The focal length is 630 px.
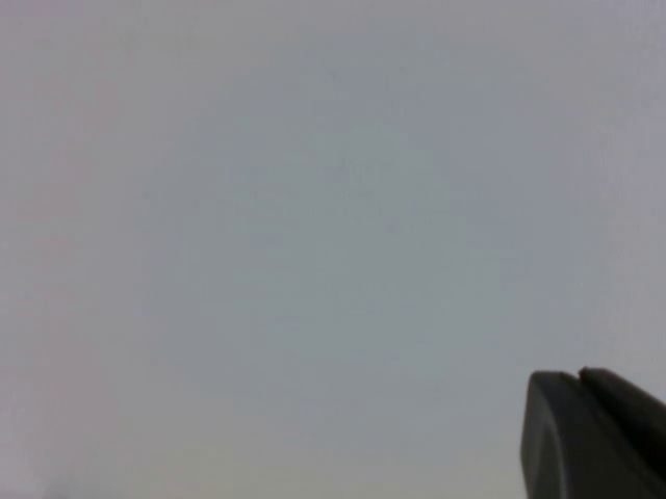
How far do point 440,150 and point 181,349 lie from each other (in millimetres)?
255

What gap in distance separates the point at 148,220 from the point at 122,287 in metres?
0.058

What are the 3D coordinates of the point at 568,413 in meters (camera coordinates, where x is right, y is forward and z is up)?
(0.035, 0.095, -0.024)

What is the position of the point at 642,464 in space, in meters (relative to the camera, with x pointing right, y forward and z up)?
(0.040, 0.083, -0.027)

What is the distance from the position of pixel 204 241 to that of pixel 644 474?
433 mm

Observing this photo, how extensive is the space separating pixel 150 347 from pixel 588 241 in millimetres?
347

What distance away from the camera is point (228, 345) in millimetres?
505

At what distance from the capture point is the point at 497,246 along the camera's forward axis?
1.554 ft

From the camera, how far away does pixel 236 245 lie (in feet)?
1.597

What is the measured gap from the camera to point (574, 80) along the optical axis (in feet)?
1.458

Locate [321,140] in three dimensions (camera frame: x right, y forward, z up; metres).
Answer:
(-0.009, 0.465, 0.084)

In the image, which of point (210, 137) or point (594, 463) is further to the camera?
point (210, 137)

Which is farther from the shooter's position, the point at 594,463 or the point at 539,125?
the point at 539,125

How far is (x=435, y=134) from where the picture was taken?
0.458 m

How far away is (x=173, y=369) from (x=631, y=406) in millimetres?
455

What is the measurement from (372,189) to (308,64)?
0.329 ft

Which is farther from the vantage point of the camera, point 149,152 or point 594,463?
point 149,152

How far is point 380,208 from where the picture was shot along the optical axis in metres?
0.472

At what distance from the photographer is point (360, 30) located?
446 mm

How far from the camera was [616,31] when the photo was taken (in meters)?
0.435

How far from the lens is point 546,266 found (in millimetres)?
475
